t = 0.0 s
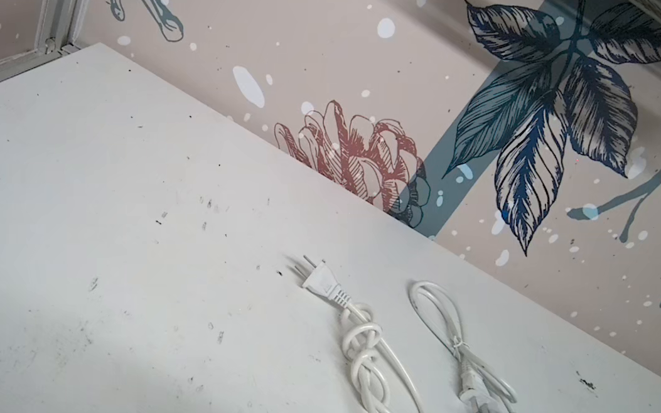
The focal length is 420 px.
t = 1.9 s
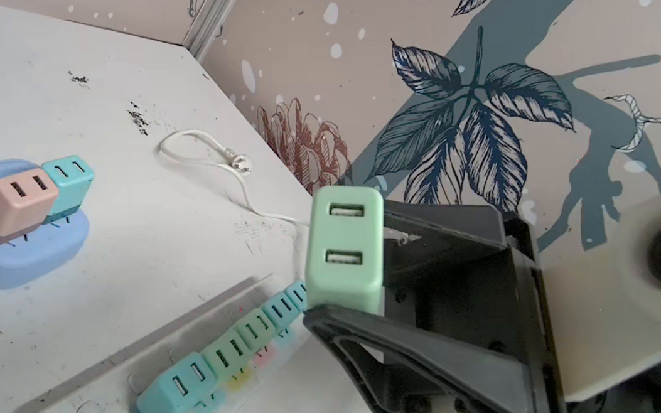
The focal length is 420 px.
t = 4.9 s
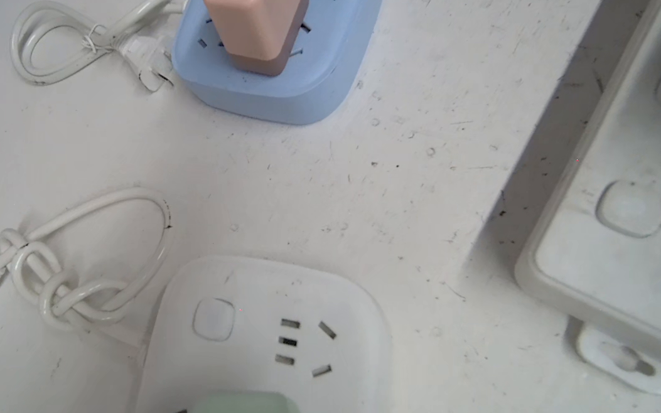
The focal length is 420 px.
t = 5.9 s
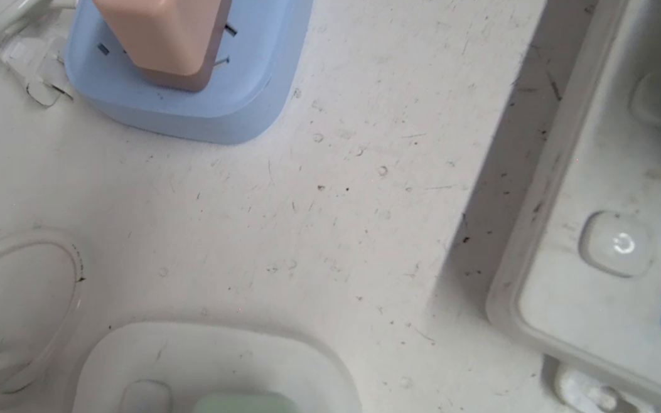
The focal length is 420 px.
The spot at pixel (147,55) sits 13 cm from the camera.
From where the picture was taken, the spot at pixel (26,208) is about 18 cm away.
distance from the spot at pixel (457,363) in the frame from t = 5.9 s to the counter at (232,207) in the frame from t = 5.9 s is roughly 10 cm
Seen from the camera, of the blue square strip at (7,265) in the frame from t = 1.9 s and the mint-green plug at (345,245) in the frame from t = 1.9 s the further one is the blue square strip.
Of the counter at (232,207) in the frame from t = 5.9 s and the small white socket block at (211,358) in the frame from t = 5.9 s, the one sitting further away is the counter.
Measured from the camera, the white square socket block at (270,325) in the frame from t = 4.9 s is 16 cm away.
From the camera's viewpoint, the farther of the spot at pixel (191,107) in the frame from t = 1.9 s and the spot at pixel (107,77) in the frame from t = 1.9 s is the spot at pixel (191,107) in the frame from t = 1.9 s.
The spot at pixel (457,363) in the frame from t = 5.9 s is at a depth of 16 cm.
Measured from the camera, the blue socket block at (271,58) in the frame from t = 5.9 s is 16 cm away.
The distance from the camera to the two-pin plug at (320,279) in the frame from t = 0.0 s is 40 cm.
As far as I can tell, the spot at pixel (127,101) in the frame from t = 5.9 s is 16 cm from the camera.
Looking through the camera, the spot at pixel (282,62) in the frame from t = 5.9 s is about 16 cm away.
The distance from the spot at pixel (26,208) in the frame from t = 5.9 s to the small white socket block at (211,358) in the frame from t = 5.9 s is 13 cm.
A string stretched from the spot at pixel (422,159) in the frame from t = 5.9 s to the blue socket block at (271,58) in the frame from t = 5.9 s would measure 7 cm.
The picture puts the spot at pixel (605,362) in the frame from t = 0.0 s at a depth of 73 cm.
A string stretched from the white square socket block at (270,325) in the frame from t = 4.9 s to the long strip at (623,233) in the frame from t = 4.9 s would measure 12 cm.
